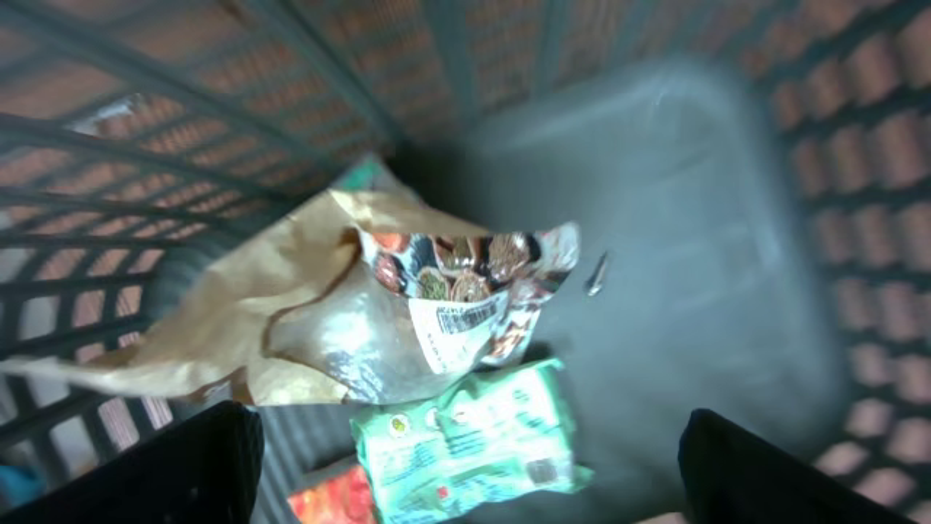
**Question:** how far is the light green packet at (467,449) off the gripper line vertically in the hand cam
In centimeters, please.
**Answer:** 12.4 cm down.

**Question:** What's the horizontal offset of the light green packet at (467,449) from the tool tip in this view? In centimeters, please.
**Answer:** 0.1 cm right.

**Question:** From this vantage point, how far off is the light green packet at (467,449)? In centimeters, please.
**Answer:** Approx. 24.7 cm.

